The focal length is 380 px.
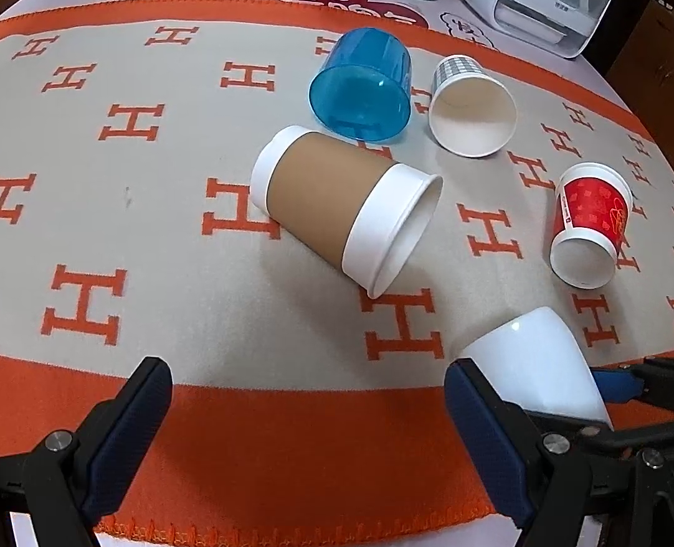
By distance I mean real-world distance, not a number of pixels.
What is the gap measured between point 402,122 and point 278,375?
18.7cm

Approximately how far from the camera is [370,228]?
159 mm

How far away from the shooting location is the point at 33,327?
153 mm

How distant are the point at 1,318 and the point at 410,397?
0.226 m

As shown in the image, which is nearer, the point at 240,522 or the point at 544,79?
the point at 240,522

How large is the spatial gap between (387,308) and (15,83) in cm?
38.8

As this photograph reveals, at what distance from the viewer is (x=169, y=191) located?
0.214 m

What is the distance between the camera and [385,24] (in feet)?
1.346

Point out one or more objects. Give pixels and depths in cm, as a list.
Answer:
- checked paper cup (470, 107): 26.8 cm
- red cup (588, 223): 21.9 cm
- H-patterned cloth (56, 187): 19.6 cm
- blue plastic cup (365, 88): 23.7 cm
- brown-sleeved paper cup (342, 218): 16.6 cm
- white cup (532, 365): 14.9 cm

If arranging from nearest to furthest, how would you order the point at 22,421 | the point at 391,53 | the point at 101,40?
1. the point at 22,421
2. the point at 391,53
3. the point at 101,40

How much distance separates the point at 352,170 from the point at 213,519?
0.169 meters

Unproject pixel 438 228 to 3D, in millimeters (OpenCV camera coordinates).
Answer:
(67, -29, 248)

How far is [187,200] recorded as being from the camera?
0.701 feet

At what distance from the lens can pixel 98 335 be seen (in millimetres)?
163

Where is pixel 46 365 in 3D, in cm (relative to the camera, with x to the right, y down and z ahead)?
(-14.3, 4.8, 14.7)

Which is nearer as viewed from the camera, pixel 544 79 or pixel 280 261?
pixel 280 261

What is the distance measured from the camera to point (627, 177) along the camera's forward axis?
15.00 inches

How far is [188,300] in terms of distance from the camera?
0.185m
